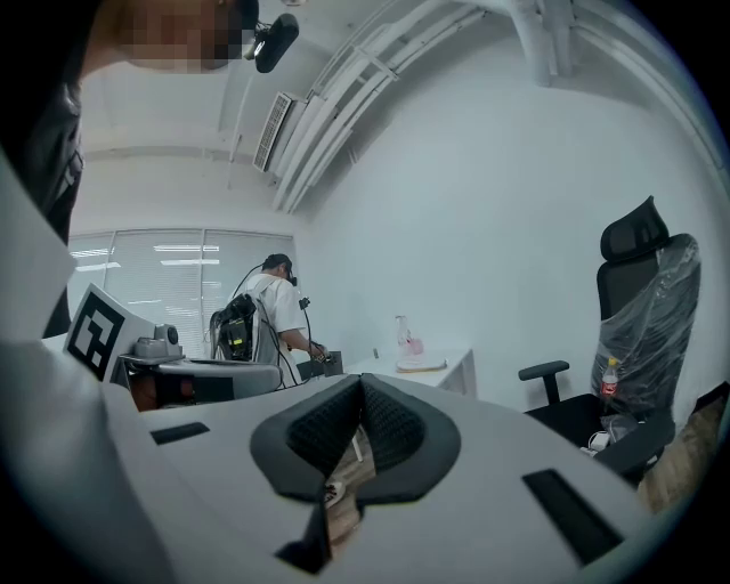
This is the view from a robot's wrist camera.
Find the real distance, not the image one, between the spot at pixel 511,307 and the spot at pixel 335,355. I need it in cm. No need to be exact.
Roughly 105 cm in a straight line.
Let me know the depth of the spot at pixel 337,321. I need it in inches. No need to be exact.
Estimated at 76 in.
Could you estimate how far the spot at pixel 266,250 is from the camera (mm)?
1897 mm.
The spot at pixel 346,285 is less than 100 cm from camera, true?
nope
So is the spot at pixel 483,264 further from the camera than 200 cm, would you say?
nope
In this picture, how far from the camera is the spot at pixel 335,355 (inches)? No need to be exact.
It's about 42 in away.
